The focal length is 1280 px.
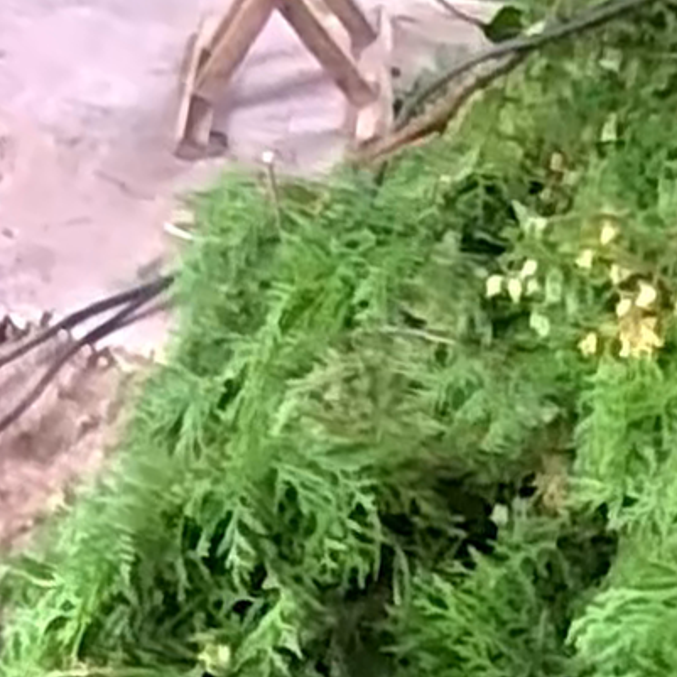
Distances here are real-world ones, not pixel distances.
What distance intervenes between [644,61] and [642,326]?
246 millimetres

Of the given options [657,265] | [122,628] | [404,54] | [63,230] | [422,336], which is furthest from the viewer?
[404,54]

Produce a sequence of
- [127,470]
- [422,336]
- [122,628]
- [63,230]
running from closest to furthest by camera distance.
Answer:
[122,628]
[422,336]
[127,470]
[63,230]

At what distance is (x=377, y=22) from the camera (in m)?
1.55

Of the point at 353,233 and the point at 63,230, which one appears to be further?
the point at 63,230

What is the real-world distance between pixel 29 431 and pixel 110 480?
9.5cm

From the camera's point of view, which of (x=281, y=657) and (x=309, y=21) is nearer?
(x=281, y=657)

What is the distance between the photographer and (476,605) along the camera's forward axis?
717 mm

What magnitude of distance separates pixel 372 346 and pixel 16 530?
0.32m

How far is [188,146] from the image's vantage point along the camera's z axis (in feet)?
4.71

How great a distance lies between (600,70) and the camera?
0.90 m

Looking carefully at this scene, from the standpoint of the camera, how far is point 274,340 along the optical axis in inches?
41.91

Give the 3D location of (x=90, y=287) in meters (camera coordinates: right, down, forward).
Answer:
(-0.233, -0.048, 1.190)

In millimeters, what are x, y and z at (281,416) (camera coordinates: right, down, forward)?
(-44, 59, 971)

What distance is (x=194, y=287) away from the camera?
3.848 feet

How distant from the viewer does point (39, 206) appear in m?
1.34

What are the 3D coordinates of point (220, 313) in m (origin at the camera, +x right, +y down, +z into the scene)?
(-0.106, -0.023, 1.141)

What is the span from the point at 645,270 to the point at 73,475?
501 mm

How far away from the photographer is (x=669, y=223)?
0.83 metres

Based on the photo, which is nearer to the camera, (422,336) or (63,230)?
(422,336)

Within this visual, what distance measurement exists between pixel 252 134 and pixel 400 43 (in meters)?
0.26

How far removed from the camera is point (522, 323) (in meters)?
0.87

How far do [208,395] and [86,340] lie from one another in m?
0.15
